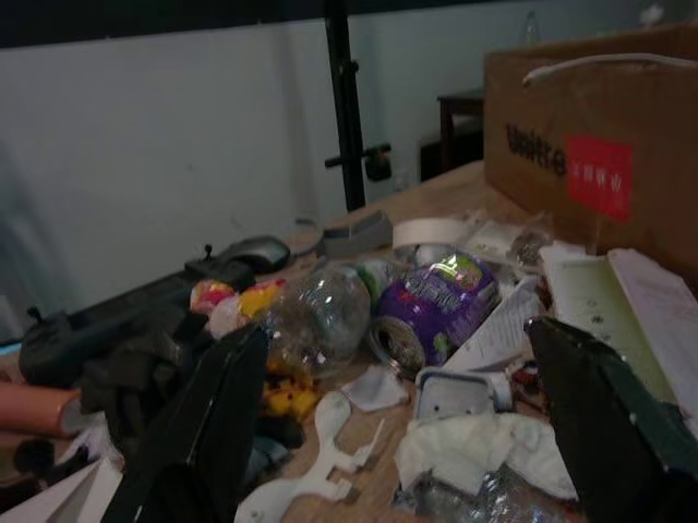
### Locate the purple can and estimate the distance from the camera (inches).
(437,305), 12.3 inches

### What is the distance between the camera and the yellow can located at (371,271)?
Yellow can not found

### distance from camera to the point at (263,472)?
10.0 inches

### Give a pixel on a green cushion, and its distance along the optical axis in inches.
Green cushion not found

